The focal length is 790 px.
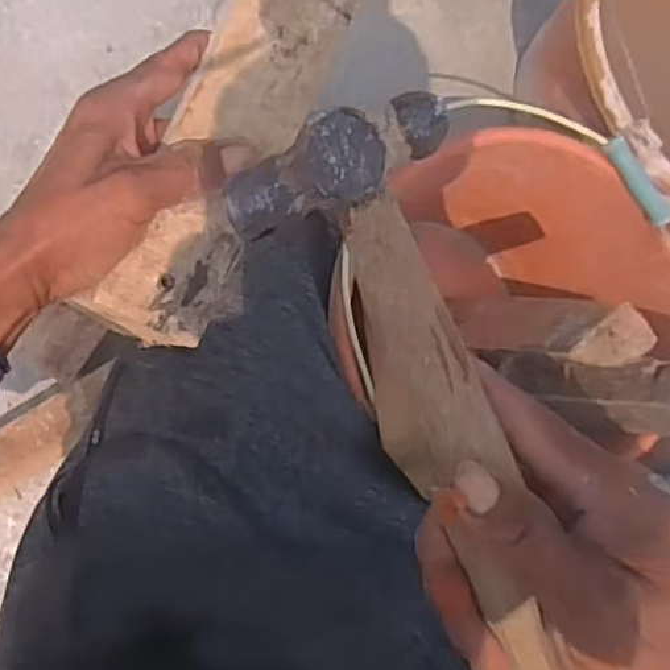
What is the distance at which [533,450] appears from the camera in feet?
0.919

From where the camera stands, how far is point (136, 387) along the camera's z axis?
509 mm

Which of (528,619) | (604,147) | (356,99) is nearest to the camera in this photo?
(528,619)

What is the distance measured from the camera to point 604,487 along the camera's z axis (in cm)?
26.7

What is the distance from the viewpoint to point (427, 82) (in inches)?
34.51

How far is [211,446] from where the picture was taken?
50.3 cm

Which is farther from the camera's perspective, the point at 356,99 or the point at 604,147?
the point at 356,99

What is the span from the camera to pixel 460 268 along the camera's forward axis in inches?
33.48

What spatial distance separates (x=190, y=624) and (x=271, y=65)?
0.271m

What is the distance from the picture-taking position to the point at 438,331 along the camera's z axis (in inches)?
10.69

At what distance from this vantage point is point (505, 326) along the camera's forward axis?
679mm

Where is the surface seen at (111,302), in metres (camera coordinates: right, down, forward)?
(-0.105, -0.015, 0.353)

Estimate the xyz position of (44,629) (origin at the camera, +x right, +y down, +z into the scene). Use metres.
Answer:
(-0.154, 0.155, 0.392)

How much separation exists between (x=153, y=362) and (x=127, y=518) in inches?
4.41

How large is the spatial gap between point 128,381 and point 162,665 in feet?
0.684

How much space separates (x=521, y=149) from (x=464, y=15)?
282mm

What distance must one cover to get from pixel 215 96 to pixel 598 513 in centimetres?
23.5

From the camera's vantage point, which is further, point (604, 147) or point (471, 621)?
point (604, 147)

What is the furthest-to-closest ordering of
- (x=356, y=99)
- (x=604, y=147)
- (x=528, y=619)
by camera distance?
1. (x=356, y=99)
2. (x=604, y=147)
3. (x=528, y=619)

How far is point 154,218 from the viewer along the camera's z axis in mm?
354

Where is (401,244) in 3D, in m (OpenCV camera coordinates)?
(0.019, -0.030, 0.268)

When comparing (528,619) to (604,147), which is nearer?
(528,619)
